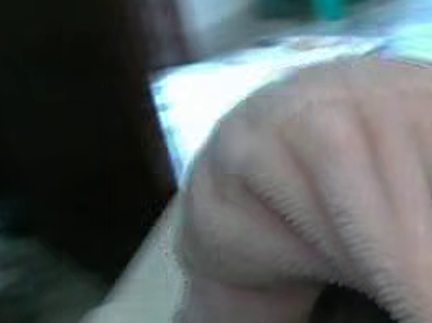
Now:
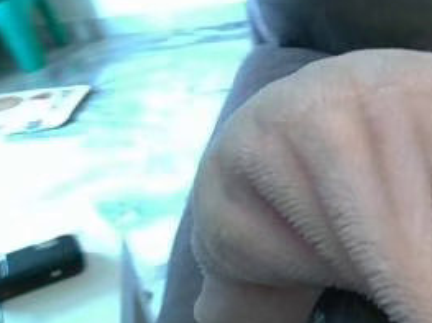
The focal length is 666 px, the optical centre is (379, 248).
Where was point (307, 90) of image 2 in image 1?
moved
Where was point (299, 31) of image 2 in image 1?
out of view
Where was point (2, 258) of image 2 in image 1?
hidden
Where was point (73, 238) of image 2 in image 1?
hidden
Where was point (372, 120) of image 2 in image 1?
moved
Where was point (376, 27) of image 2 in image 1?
out of view
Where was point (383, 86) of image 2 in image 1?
moved
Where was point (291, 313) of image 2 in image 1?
on the gripper
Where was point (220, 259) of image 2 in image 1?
on the gripper
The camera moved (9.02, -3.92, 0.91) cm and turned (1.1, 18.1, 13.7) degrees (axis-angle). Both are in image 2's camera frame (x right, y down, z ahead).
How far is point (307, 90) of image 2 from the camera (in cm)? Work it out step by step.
Same point in image 1: it moved, so can't triangulate
Depth by eye ≈ 8.5 cm
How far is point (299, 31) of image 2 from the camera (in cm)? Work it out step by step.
Same point in image 1: out of view, so can't triangulate
Depth by eye ≈ 80.4 cm
